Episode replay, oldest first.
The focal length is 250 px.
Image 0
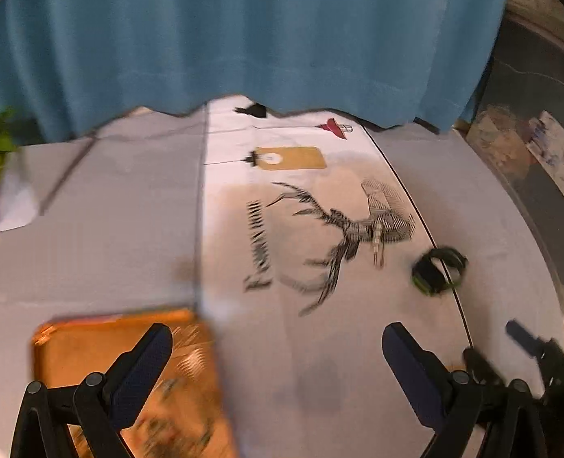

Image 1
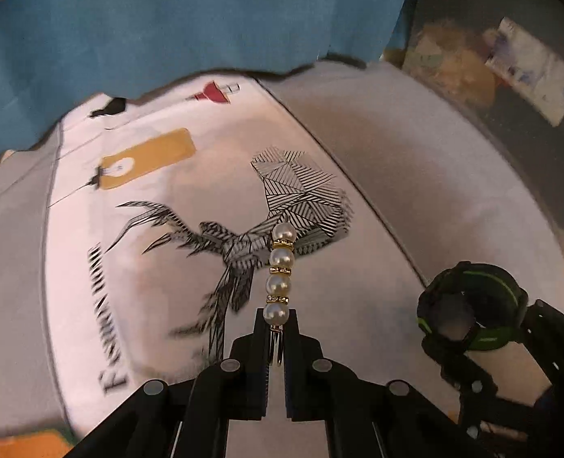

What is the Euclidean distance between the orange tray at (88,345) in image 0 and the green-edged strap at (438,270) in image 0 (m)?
Around 0.430 m.
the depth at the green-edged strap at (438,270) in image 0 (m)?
Roughly 0.271 m.
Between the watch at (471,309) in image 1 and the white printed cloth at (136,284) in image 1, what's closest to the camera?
Should be the watch.
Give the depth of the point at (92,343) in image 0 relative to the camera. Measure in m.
The camera is 0.197 m from the point at (92,343) in image 0.
